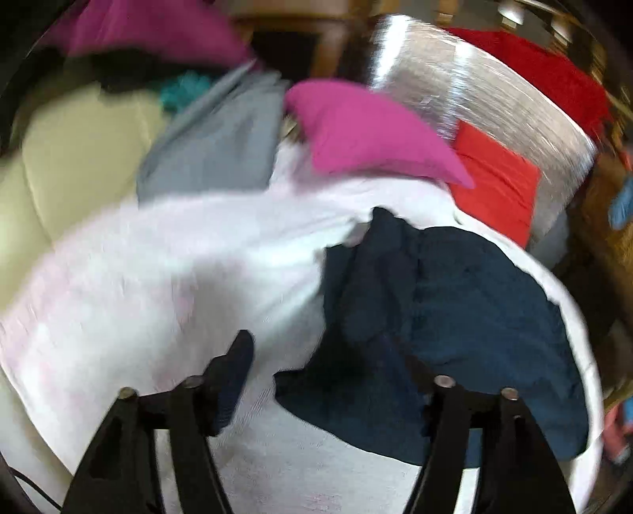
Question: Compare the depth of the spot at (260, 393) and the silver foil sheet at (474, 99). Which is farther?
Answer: the silver foil sheet at (474, 99)

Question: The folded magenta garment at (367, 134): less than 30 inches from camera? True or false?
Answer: true

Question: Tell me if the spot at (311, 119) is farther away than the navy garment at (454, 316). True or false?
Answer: true

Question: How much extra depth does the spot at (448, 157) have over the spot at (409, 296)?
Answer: 8.4 inches

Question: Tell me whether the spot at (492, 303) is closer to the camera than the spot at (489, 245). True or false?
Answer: true

